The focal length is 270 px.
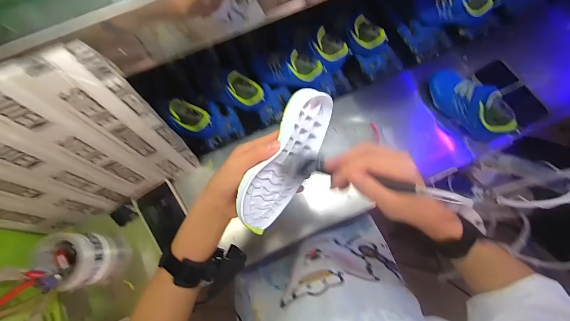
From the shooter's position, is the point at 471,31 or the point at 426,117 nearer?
the point at 426,117

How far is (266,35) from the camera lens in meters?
0.718

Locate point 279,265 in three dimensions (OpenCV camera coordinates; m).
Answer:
(-0.012, 0.244, 0.621)

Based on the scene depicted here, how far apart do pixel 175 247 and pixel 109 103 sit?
0.204 m

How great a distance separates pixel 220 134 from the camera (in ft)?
2.083

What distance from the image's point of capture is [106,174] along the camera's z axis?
47.3 cm

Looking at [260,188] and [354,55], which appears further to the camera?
[354,55]

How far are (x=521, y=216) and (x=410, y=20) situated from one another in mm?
524

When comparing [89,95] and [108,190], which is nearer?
[89,95]

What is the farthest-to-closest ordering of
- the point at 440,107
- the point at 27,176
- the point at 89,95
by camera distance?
the point at 440,107 > the point at 27,176 > the point at 89,95

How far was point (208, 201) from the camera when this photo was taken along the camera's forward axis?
0.313 m

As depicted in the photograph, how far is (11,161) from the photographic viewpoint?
1.175 feet

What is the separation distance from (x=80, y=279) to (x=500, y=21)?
112.7cm

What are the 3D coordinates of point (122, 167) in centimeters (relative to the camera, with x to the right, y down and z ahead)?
(-28.5, 1.3, 46.7)

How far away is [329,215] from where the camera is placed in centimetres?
74.9

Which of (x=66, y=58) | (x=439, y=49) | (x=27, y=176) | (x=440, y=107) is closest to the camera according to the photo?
(x=66, y=58)

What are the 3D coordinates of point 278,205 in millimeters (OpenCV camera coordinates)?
(-8, 58, 346)

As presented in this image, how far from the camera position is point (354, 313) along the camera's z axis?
0.960 feet

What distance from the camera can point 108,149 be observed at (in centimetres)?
41.7

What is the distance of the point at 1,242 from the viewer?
1.591 ft

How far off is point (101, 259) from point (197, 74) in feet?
1.571

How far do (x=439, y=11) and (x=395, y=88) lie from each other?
0.762 feet

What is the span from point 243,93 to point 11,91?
1.189ft
